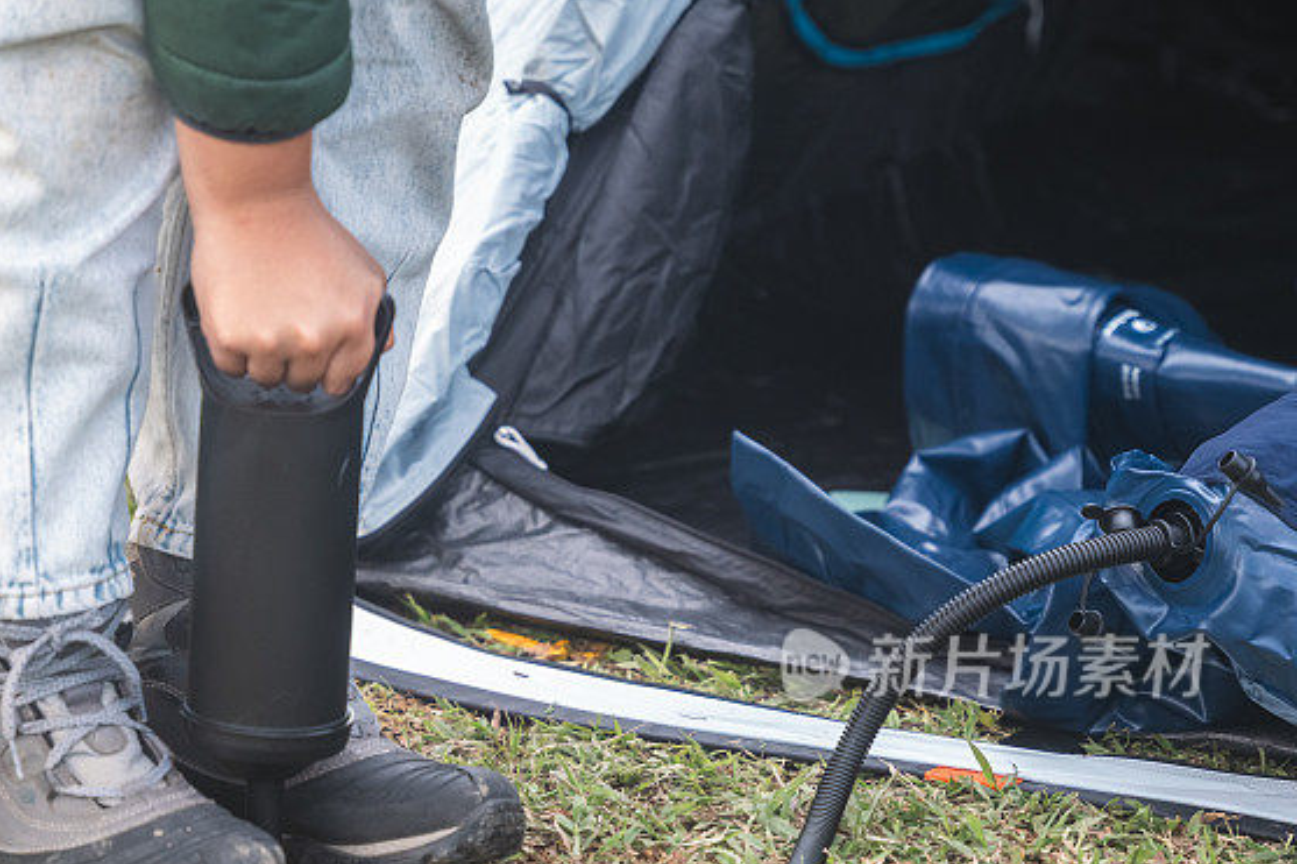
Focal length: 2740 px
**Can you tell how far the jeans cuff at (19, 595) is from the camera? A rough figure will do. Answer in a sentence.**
Seen from the camera, the jeans cuff at (19, 595) lies at a depth of 1.5 m.

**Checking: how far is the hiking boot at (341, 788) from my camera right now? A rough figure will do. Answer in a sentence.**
The camera is separated from the hiking boot at (341, 788) by 1.6 m.

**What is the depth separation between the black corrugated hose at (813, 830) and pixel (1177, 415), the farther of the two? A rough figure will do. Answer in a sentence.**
The camera's distance to pixel (1177, 415) is greater than its distance to the black corrugated hose at (813, 830) by 0.4 m.

